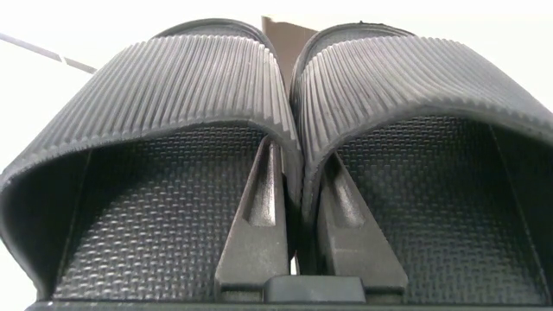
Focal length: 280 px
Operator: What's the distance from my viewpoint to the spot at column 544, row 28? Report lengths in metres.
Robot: Its depth is about 0.322 metres.
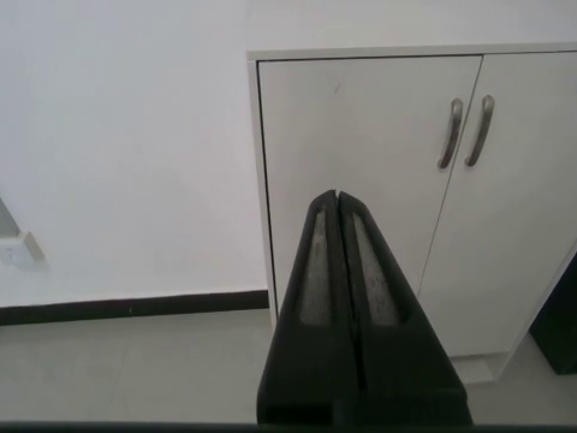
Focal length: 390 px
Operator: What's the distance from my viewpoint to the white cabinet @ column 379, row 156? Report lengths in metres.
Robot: Its depth is about 0.448 metres.
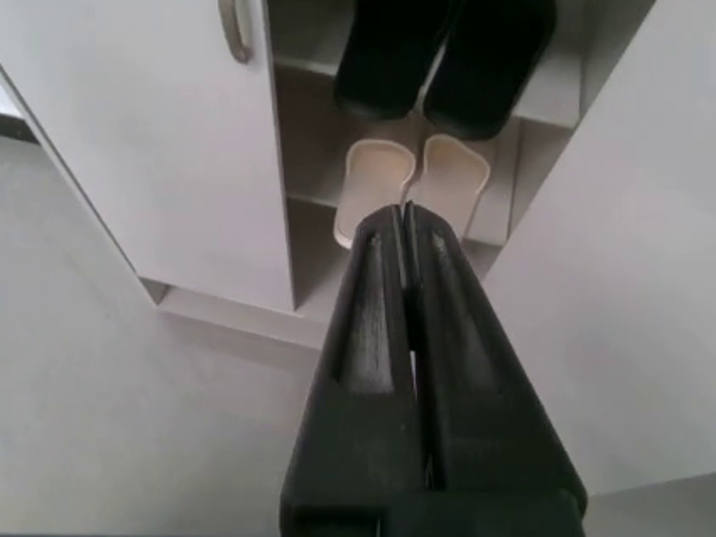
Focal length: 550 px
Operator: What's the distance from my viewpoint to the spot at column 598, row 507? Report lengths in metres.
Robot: Its depth is about 0.834 metres.
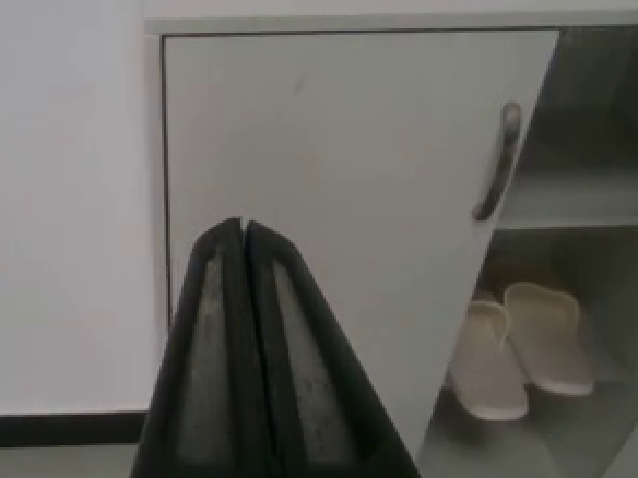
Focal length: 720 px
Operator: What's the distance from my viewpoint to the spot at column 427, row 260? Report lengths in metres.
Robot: Its depth is about 0.525 metres.
